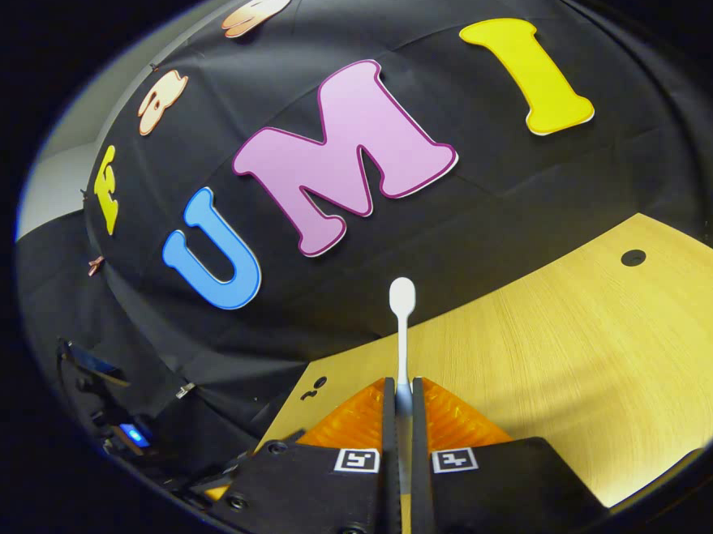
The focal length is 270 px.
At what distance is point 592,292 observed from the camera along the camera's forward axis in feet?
1.017

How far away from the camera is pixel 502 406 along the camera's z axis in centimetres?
27.6

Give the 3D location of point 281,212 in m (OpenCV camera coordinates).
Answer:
(-0.152, -0.121, 0.497)

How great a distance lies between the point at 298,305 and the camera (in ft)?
2.068

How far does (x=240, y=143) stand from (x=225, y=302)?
46.3cm

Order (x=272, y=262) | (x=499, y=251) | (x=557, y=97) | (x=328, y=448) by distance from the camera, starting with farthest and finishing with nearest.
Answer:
1. (x=272, y=262)
2. (x=499, y=251)
3. (x=557, y=97)
4. (x=328, y=448)

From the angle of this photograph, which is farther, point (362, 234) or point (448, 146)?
point (362, 234)

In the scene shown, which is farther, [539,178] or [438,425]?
[539,178]

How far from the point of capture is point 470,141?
0.357m

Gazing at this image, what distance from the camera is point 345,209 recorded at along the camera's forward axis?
467mm

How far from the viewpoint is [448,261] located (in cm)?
49.9

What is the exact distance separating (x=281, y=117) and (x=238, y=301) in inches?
20.11

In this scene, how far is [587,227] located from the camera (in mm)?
383

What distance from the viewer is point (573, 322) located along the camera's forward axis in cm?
30.1

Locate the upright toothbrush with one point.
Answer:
[401, 325]

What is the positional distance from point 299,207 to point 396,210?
185 millimetres

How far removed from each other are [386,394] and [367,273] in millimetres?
435

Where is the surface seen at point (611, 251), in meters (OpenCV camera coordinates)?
(0.500, -0.036, 0.330)
